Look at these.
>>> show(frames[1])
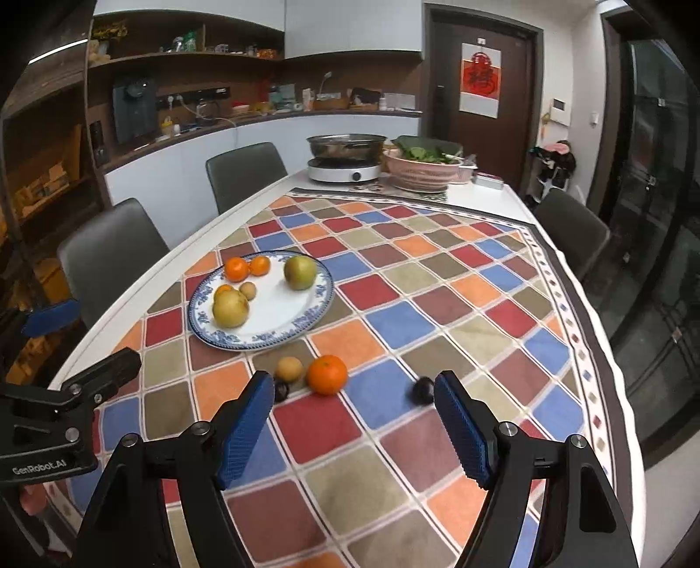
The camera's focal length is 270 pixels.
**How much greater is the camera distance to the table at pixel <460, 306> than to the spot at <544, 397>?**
0.121 metres

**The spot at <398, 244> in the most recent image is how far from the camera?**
0.490 metres

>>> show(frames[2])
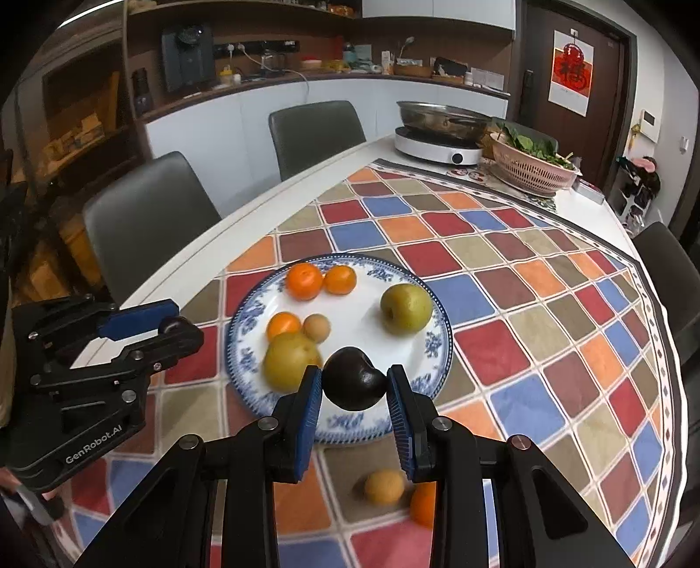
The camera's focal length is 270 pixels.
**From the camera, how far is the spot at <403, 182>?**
0.513 metres

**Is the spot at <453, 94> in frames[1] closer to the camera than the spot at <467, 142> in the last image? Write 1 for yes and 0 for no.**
0

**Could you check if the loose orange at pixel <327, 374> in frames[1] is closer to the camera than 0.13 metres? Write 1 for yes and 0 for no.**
0

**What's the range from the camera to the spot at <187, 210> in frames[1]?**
1.000 metres

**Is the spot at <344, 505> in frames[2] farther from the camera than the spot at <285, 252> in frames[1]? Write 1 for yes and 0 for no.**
0

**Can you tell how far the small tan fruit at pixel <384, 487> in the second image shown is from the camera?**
0.148 metres

